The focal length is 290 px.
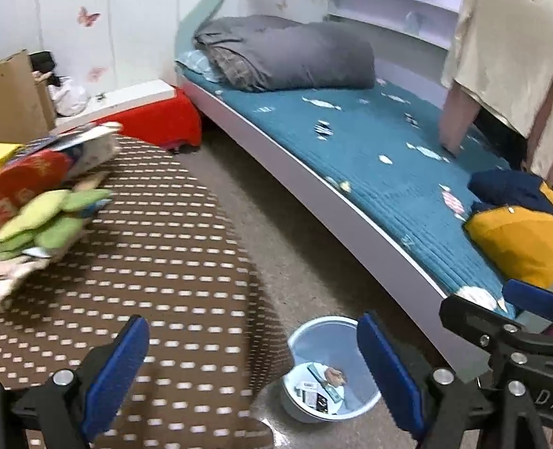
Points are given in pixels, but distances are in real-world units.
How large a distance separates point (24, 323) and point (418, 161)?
3.460 feet

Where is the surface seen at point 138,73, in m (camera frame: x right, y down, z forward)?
(-0.775, -0.891, 1.391)

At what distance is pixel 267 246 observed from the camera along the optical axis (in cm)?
113.1

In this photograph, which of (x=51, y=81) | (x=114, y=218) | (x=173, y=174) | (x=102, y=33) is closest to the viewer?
(x=114, y=218)

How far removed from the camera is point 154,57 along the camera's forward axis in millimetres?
1382

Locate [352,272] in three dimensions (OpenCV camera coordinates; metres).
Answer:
(0.290, 0.181, 1.075)

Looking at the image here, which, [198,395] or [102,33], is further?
[102,33]

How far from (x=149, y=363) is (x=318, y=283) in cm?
92.9

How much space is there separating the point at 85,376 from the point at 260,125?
3.333 ft

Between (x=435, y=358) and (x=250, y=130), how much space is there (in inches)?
41.82

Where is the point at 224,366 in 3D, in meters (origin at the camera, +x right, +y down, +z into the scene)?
(-0.027, 0.076, 0.142)

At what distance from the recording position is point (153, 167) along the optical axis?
26.5 centimetres

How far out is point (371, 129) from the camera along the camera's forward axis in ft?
3.418

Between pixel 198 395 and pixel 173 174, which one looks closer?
pixel 198 395

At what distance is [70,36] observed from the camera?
3.262 ft

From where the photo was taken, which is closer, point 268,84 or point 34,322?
point 34,322

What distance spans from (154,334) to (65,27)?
1.685m

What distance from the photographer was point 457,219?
692 mm

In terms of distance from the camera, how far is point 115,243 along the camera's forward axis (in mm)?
194

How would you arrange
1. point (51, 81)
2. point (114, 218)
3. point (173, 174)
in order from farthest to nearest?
point (51, 81) > point (173, 174) > point (114, 218)

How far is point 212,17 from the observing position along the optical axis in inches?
54.56

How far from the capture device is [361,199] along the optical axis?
71.5cm

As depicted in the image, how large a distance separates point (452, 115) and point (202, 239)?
1041 mm
